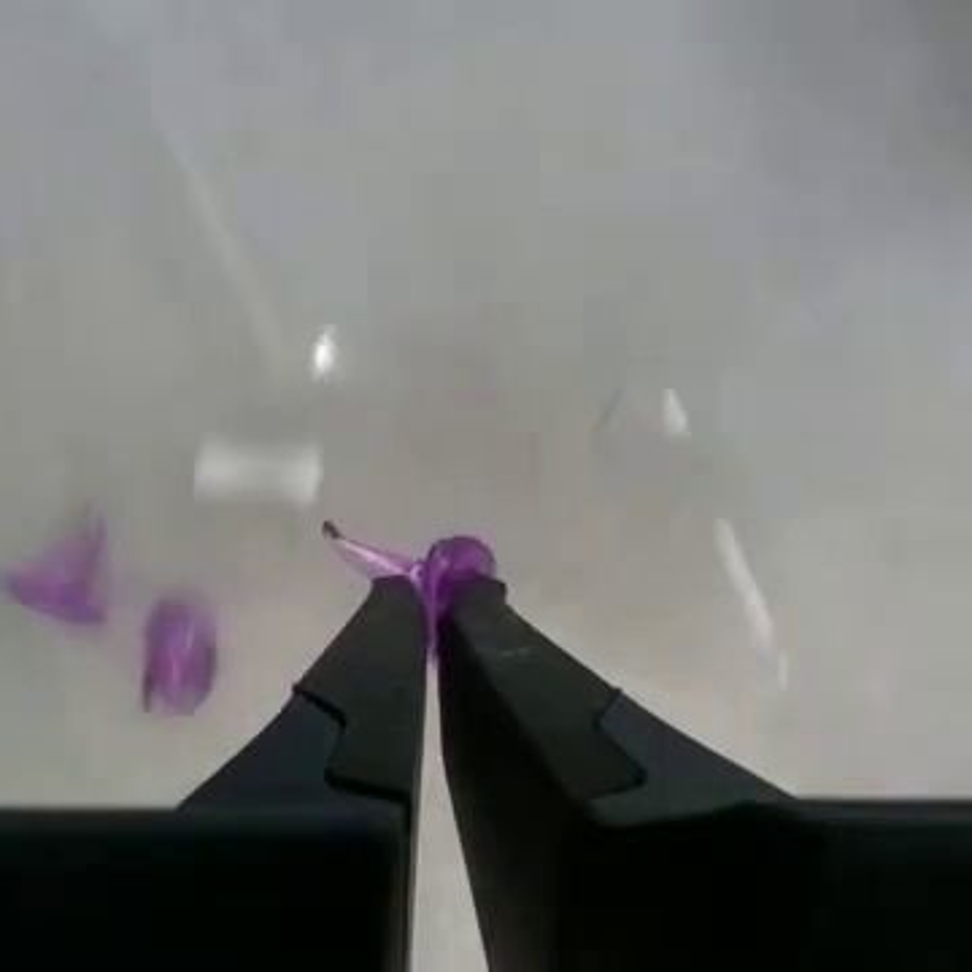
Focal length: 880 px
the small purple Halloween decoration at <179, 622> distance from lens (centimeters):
17.7
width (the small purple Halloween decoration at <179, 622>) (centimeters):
1.4
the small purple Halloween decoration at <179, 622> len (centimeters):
2.5
